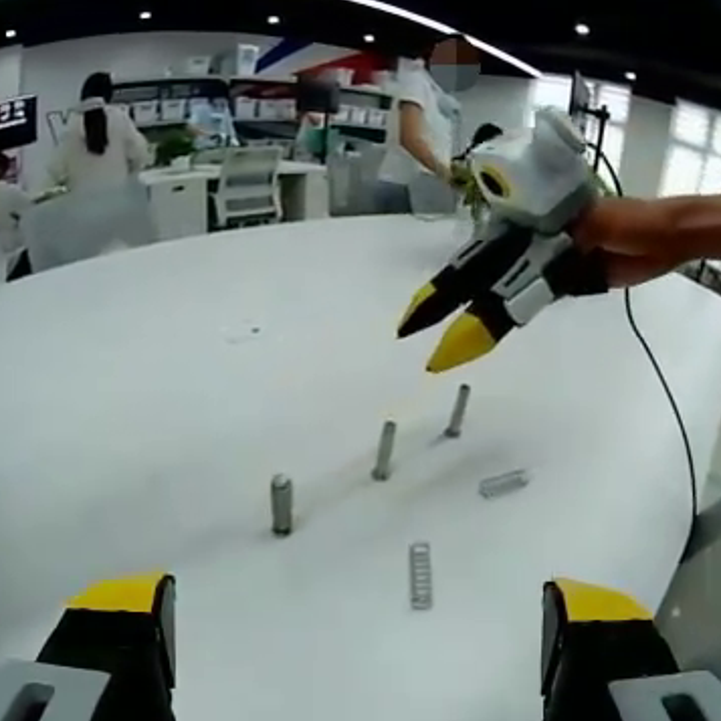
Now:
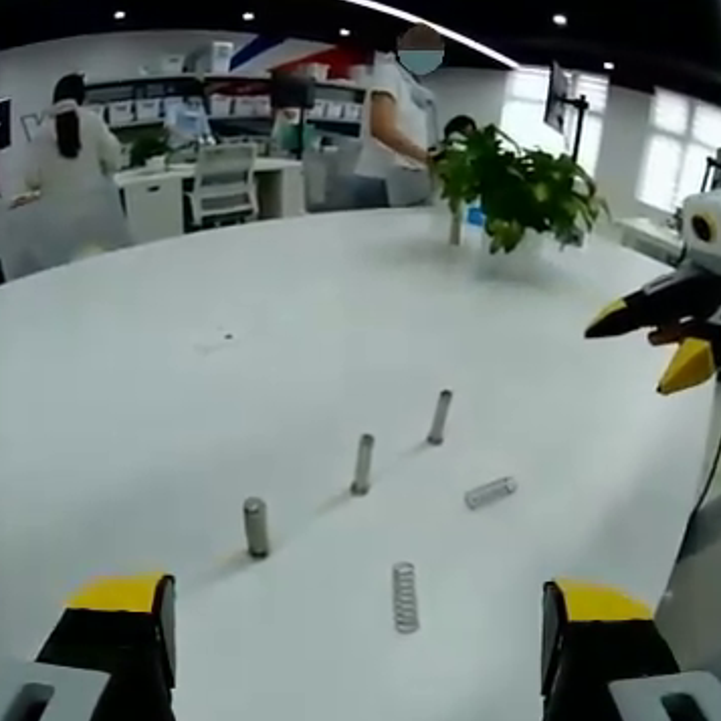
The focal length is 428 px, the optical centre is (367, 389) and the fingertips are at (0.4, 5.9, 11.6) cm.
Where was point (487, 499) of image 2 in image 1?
[501, 490]
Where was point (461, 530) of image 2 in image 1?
[476, 518]
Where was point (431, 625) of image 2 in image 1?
[445, 604]
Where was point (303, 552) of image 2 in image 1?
[326, 531]
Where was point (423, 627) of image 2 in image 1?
[437, 605]
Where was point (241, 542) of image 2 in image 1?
[266, 519]
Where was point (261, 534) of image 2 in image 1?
[286, 511]
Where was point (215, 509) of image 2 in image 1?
[240, 487]
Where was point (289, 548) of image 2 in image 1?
[312, 527]
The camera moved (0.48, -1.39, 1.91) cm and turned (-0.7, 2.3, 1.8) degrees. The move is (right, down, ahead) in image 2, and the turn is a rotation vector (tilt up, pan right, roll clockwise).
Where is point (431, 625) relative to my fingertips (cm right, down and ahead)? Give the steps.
In image 1: (445, 604)
Lens distortion: too large to triangulate
Depth ≈ 25.7 cm
Right of the camera ≈ 4.4 cm
Down from the camera ≈ 16.1 cm
Offset = (right, down, depth) - fingertips = (4.4, 16.1, 25.7) - (0.4, 5.9, 11.6) = (4.0, 10.2, 14.1) cm
Between the fingers? no
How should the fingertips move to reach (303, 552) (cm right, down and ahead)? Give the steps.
In image 1: (326, 531)
Lens distortion: too large to triangulate
Depth ≈ 30.1 cm
Right of the camera ≈ -4.7 cm
Down from the camera ≈ 12.2 cm
Offset = (right, down, depth) - fingertips = (-4.7, 12.2, 30.1) - (0.4, 5.9, 11.6) = (-5.1, 6.3, 18.5) cm
Between the fingers? no
